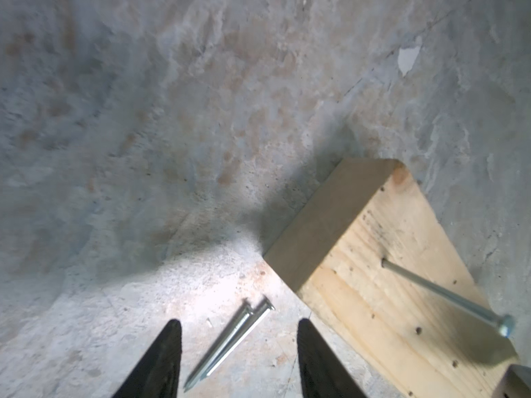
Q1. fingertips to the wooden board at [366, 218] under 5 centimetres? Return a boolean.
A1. False

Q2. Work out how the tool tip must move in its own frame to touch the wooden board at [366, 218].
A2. 5.9 centimetres right, 3.2 centimetres up, 2.8 centimetres forward

